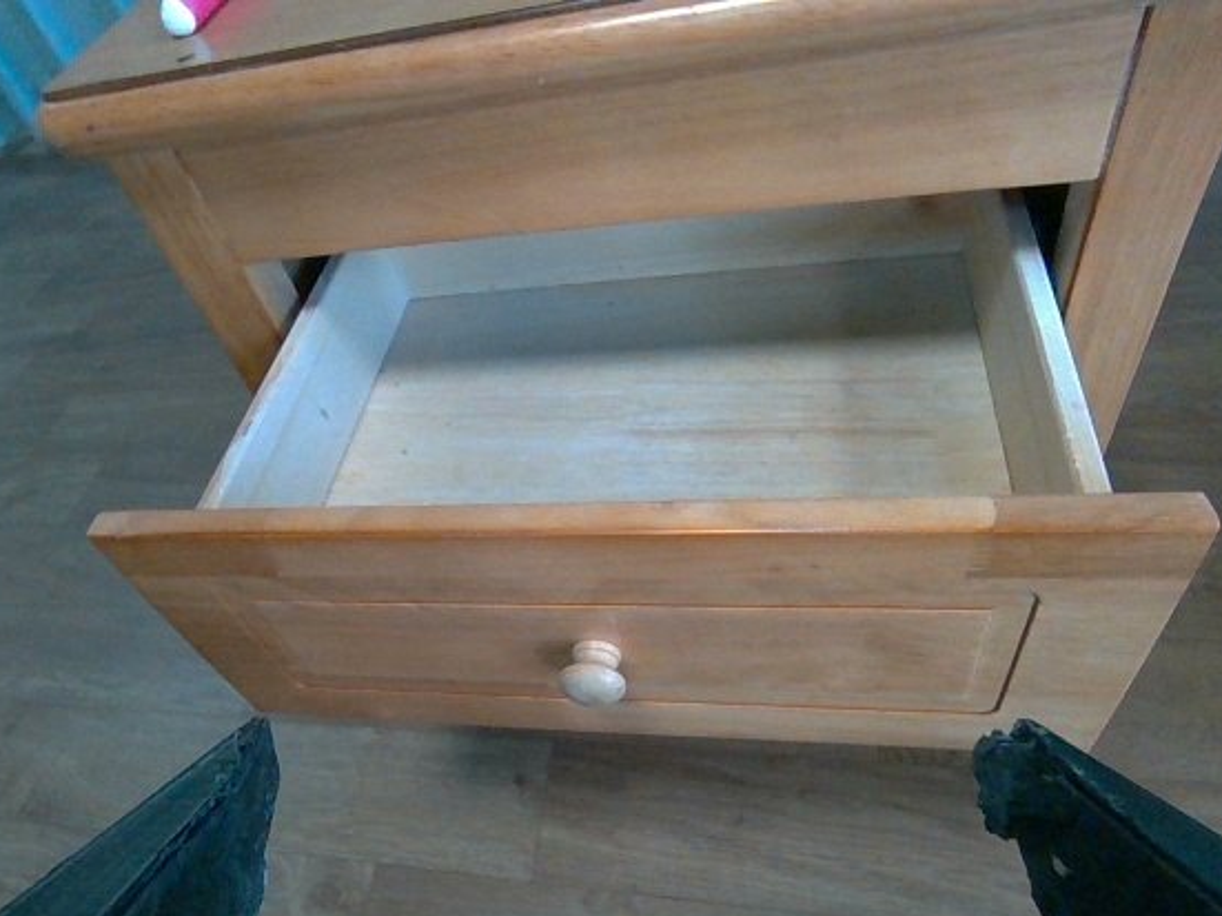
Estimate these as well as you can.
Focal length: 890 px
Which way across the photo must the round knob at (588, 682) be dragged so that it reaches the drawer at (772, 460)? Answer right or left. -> right
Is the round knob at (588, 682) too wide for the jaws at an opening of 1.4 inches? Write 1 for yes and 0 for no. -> 0
